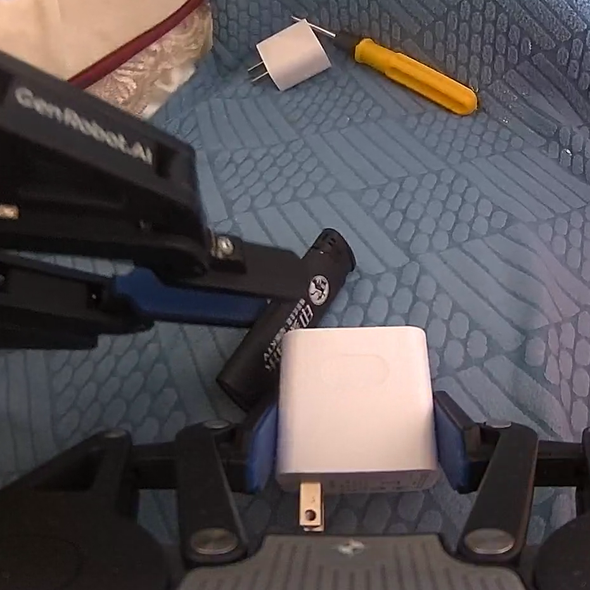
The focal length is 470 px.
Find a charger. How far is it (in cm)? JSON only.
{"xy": [353, 388], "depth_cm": 12.4}
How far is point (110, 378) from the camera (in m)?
0.210
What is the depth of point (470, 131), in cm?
29.6
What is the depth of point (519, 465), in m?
0.077
